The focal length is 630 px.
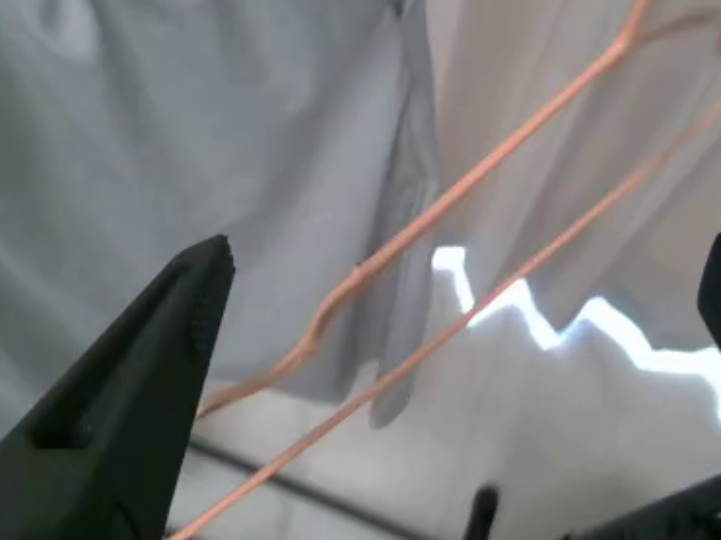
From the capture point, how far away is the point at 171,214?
0.390 meters

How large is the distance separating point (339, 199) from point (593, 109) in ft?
1.941

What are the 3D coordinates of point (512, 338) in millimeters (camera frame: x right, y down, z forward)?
(322, 145, 1295)

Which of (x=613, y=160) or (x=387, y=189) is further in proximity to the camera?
(x=613, y=160)

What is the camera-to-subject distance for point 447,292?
1323 mm

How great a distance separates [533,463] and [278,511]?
475 millimetres

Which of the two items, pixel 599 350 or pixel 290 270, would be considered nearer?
pixel 290 270

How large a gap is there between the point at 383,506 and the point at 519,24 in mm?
811

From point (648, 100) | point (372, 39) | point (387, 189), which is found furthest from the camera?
point (648, 100)

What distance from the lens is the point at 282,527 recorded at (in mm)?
1056

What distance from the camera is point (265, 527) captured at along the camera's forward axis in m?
1.053

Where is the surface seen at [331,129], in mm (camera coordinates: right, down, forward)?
(-17, -86, 384)

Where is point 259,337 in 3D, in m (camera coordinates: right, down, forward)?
(-0.086, 0.058, 0.558)

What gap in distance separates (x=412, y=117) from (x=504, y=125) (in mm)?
626

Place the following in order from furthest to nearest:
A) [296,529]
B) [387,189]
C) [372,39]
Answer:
[296,529], [387,189], [372,39]

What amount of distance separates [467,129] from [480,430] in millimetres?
568

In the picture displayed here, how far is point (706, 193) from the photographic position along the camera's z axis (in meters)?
0.898

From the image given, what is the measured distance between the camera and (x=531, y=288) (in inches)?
50.16

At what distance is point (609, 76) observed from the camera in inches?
32.43

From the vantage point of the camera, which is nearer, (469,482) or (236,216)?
(236,216)

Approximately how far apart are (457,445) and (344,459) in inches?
8.38

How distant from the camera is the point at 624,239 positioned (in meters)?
1.015

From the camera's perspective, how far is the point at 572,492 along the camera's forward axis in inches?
44.73
